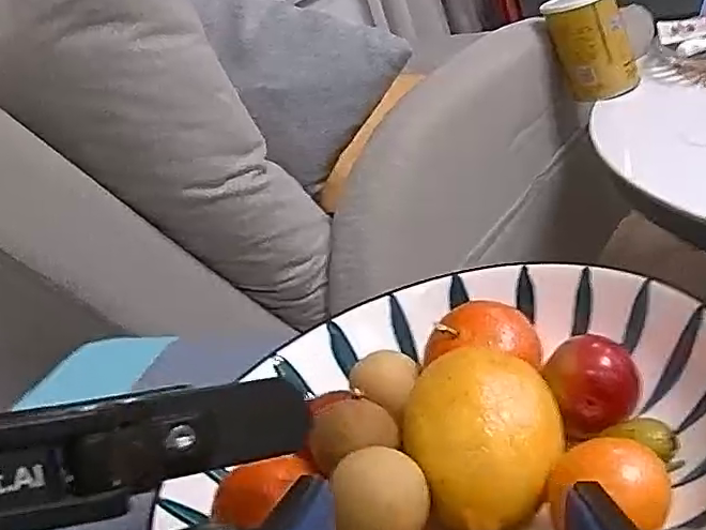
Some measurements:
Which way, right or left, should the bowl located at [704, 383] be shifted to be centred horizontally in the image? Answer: left
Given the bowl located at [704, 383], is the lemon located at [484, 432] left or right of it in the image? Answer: left
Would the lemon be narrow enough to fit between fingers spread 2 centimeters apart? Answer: no
